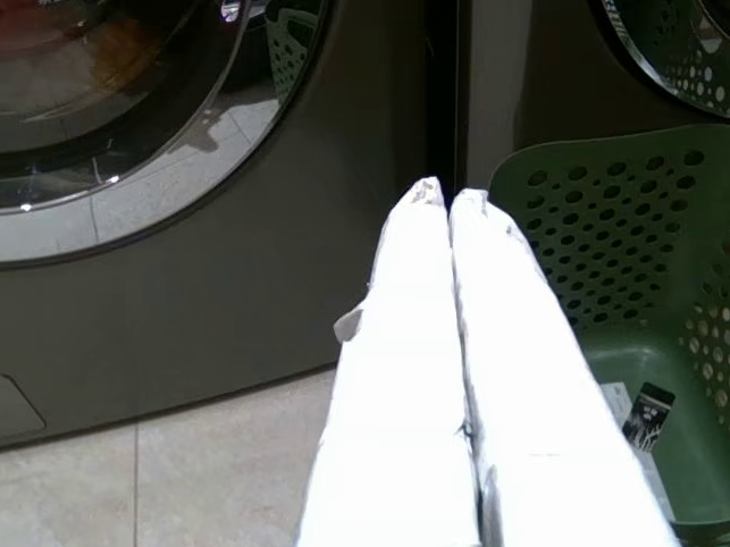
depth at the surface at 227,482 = 32.4in
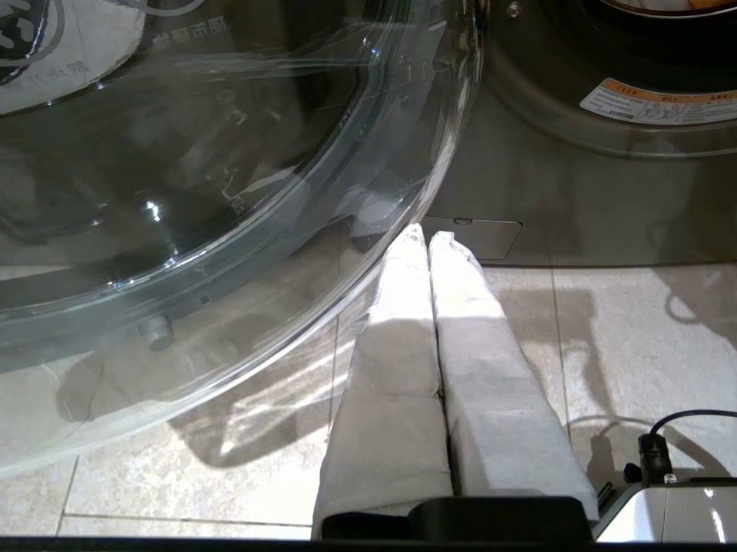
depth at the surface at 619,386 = 28.1in
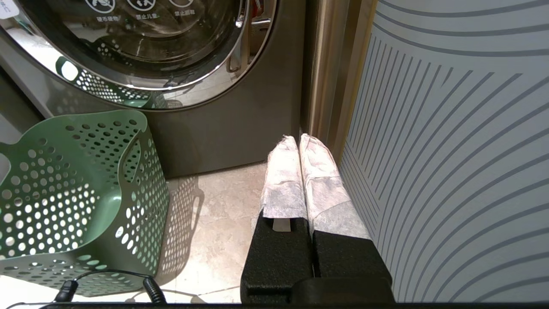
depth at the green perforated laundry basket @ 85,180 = 31.2in
